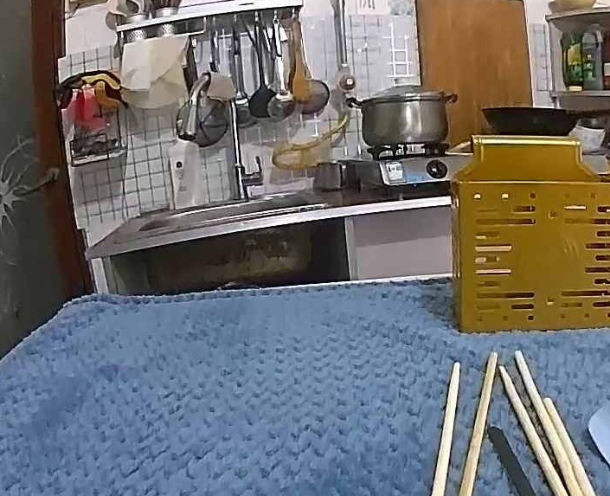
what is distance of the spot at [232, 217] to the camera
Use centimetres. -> It's about 126.1 centimetres away.
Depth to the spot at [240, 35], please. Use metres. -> 1.643 metres or so.
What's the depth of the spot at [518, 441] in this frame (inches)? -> Maybe 10.7 inches.
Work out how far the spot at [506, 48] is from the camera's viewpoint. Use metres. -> The spot at [506, 48] sits about 1.796 metres away.
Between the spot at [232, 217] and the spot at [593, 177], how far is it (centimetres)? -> About 91.7 centimetres apart.
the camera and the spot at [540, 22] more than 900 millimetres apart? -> Yes.
